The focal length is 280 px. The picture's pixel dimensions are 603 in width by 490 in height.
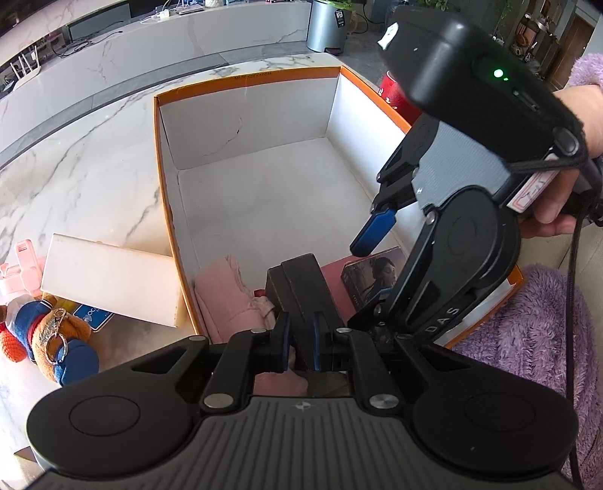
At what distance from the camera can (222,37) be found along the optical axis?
1.255 meters

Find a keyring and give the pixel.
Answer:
(49, 339)

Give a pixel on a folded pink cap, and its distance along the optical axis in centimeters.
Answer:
[226, 298], 16.4 centimeters

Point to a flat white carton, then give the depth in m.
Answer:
(109, 287), 0.196 m

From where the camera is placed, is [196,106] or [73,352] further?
[196,106]

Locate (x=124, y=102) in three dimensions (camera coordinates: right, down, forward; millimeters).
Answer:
(-332, -278, 394)

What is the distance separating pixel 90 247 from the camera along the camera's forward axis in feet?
0.652

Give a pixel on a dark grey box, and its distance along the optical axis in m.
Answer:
(302, 287), 0.153 m

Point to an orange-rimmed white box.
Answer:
(162, 158)

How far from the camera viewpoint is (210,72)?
1.496 feet

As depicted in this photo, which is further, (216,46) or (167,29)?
(216,46)

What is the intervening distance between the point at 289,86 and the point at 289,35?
5.563 ft

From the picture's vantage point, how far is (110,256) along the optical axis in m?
0.201

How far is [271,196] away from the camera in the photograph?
30.9cm

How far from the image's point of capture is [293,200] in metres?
0.310

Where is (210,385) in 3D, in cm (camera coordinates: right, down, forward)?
(-2.4, 3.5, 6.5)

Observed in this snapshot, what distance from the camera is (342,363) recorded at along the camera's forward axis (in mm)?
102

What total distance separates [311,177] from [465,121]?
274 mm

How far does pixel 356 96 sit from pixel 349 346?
10.84 inches

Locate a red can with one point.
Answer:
(392,94)

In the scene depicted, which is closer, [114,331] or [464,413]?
[464,413]

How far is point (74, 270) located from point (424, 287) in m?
0.267

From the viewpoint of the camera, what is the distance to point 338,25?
1.260 meters
